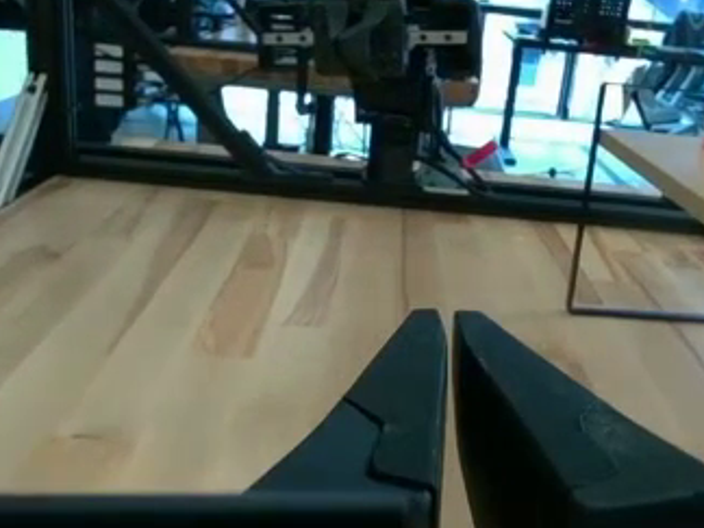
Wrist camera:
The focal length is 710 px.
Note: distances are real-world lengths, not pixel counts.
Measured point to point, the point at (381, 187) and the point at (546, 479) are 70.0 cm apart.
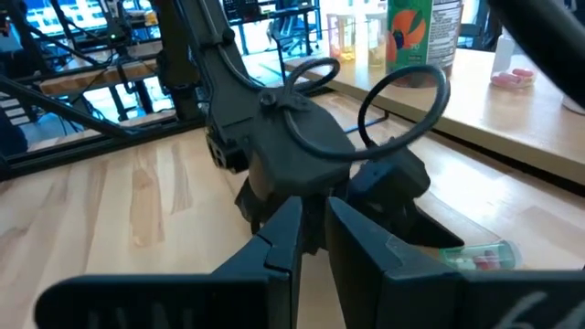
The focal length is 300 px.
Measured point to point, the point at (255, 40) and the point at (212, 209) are 454.1 cm apart.
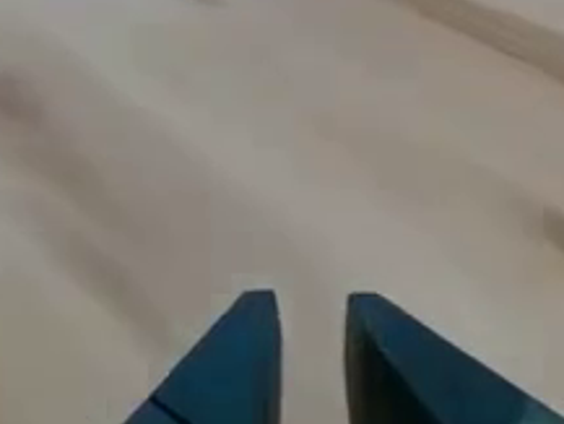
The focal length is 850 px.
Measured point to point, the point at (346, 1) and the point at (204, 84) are 5.2 cm apart.
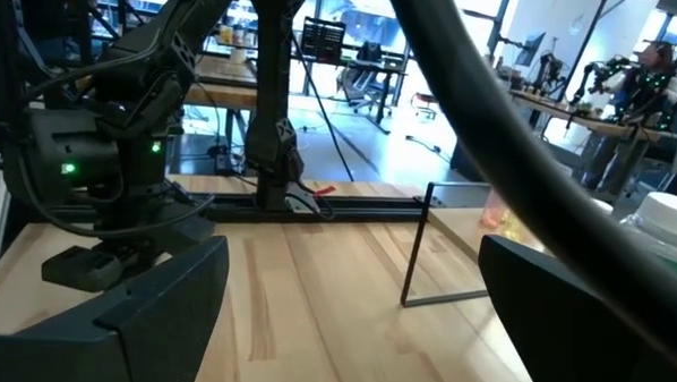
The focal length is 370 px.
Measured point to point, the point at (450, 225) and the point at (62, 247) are 50.8 cm apart.
